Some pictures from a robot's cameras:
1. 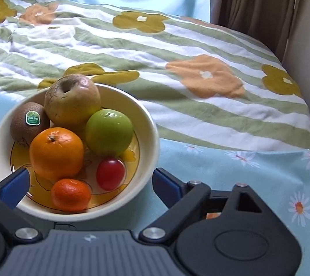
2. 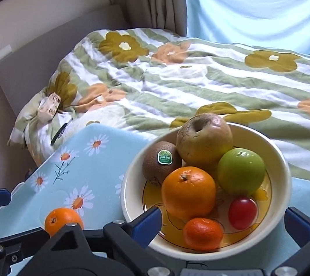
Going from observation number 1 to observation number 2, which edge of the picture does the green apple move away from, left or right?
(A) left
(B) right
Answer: (A)
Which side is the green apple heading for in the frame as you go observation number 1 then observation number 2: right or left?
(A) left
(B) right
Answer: (B)
